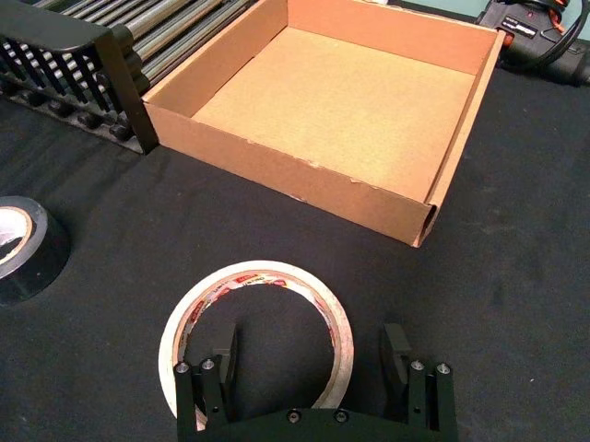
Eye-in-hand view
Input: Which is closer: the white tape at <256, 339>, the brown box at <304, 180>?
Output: The white tape.
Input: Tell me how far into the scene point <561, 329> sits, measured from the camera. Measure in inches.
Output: ~7.3 inches.
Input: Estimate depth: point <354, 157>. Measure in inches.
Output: ~10.1 inches.
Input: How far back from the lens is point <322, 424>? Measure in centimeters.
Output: ~11.6 centimeters.
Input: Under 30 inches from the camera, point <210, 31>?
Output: Yes.
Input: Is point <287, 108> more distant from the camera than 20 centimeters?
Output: Yes.
